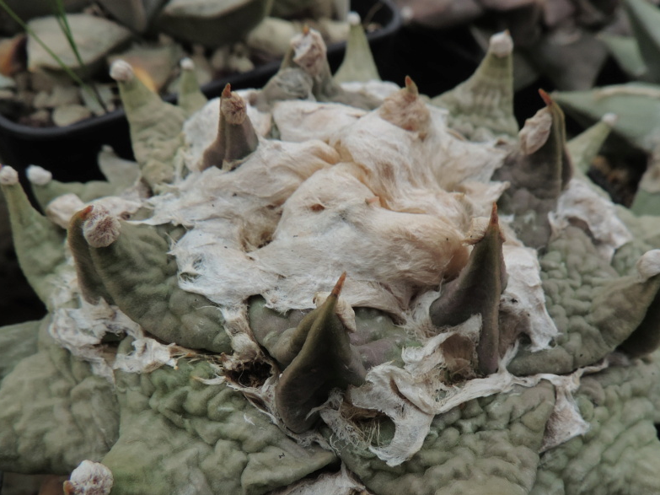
How far are the pointed tubercle tip located at x=88, y=483 and the green tubercle located at x=477, y=294 from each other in millimeters? Number only.
Answer: 65
